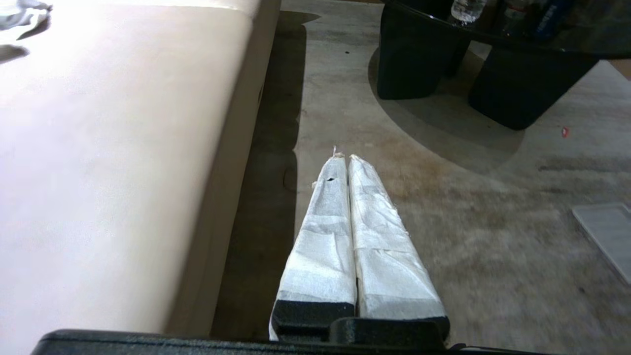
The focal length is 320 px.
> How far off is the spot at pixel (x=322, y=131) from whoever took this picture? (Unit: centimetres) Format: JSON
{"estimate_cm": 110.4}
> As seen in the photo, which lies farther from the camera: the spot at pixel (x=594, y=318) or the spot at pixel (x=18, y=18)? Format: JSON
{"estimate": "spot at pixel (x=594, y=318)"}
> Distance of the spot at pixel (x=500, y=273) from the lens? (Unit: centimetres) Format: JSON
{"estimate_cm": 80.0}
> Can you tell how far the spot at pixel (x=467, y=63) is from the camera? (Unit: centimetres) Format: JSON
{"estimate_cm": 144.2}
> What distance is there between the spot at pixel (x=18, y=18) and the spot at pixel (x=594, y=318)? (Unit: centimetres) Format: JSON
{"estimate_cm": 133.5}
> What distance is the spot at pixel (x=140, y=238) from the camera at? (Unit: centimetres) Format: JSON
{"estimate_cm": 32.3}
